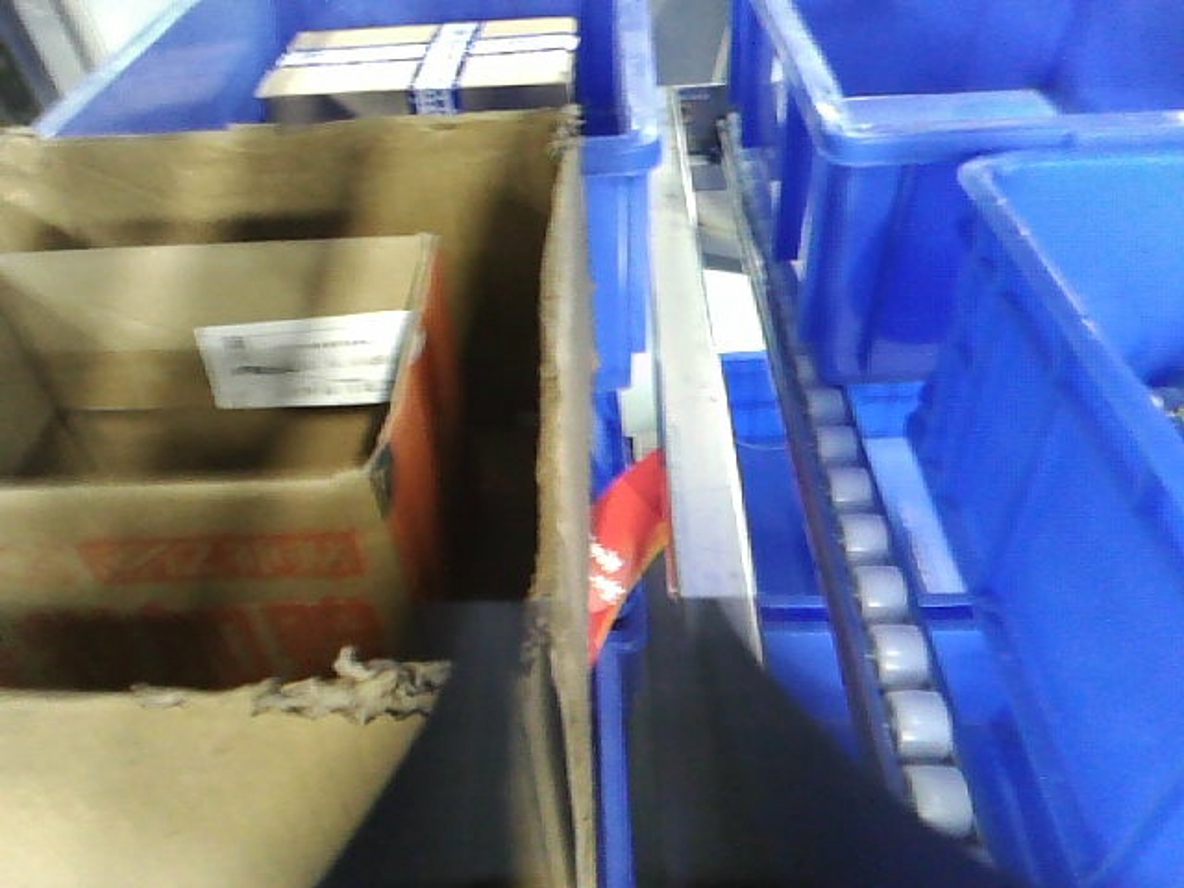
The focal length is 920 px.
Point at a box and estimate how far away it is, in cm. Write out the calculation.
Location: (511, 63)
Opposite edges: (264, 79), (572, 60)
Apparent size = sqrt((572 - 264)^2 + (79 - 60)^2) = 309 px
Real size: about 24.0 cm
Distance = focal length * real size / apparent size = 920 * 24.0 / 309 = 71.5 cm
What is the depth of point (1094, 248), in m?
0.47
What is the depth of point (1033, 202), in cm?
45.2
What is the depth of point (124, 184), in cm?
43.8
